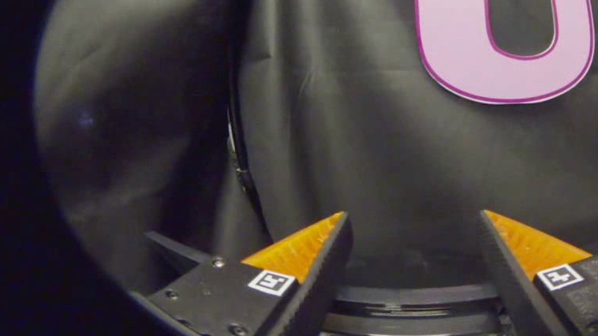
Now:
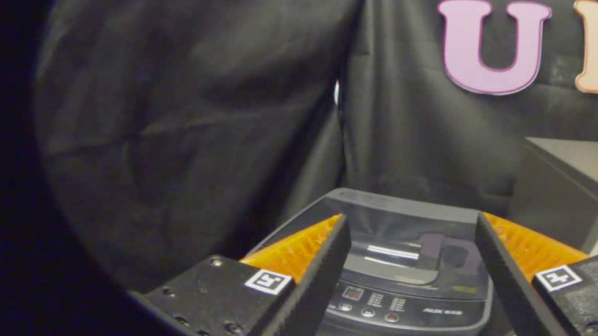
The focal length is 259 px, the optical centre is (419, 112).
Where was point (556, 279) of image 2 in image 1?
on the gripper
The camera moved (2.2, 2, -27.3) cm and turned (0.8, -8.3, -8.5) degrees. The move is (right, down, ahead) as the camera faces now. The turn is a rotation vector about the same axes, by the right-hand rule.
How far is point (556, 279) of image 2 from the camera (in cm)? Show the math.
In image 1: it moves with the camera, so can't triangulate
Depth ≈ 6.0 cm
